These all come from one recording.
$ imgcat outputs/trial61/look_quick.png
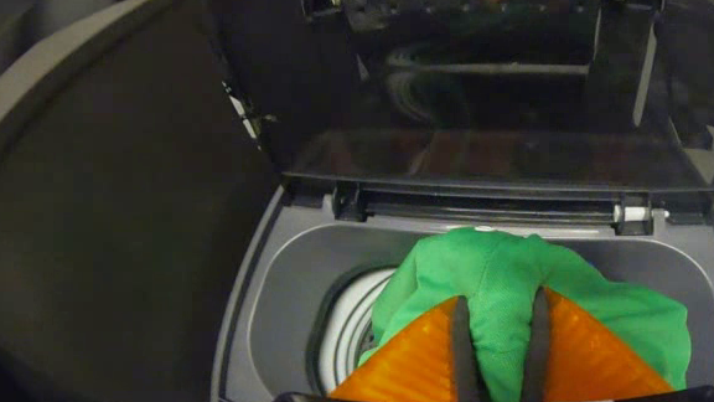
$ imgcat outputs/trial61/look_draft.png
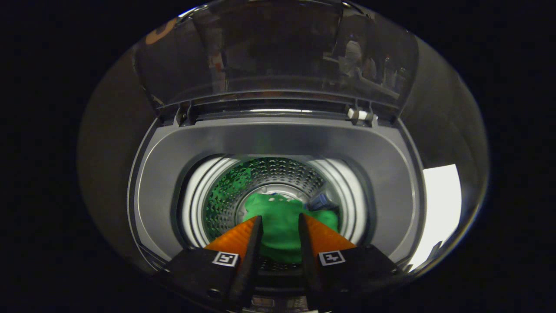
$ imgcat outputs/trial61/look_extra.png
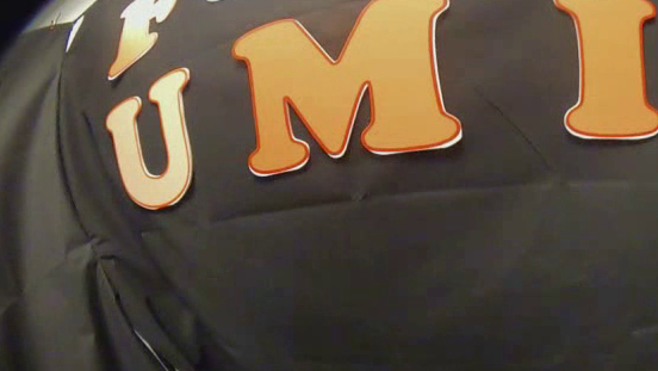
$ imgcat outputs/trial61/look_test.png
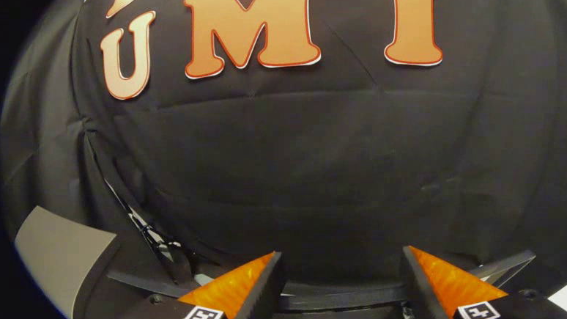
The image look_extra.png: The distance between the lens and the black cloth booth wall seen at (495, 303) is 614mm.
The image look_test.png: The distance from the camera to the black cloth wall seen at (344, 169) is 674mm.
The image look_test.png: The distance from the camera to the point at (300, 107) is 618mm.
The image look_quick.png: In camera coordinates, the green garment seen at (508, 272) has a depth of 136mm.
